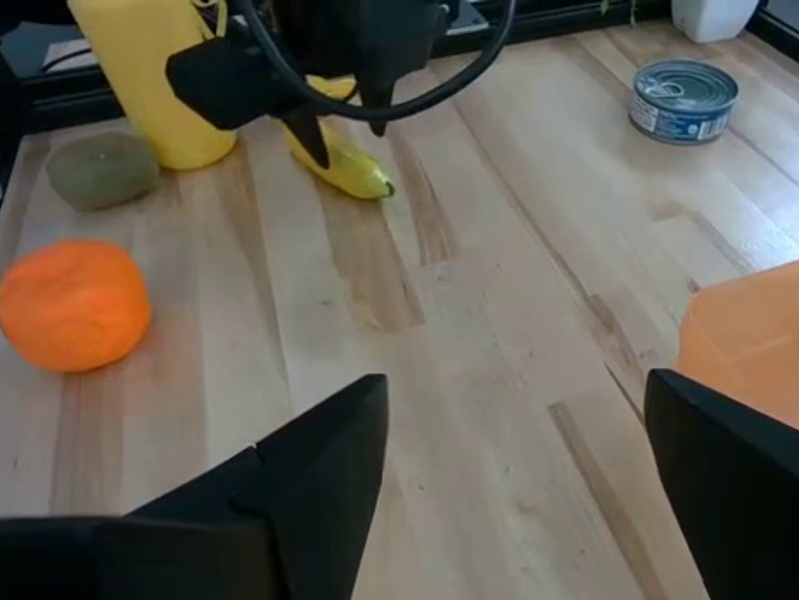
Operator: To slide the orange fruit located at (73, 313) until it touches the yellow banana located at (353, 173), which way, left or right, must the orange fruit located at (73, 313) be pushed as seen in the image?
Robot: right
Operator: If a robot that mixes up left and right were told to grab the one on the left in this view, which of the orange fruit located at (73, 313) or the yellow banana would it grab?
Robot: the yellow banana
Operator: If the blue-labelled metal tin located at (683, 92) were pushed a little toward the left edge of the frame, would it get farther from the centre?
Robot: no
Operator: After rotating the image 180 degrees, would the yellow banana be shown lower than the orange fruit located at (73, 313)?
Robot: yes
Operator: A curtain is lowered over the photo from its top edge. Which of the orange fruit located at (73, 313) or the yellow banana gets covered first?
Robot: the yellow banana
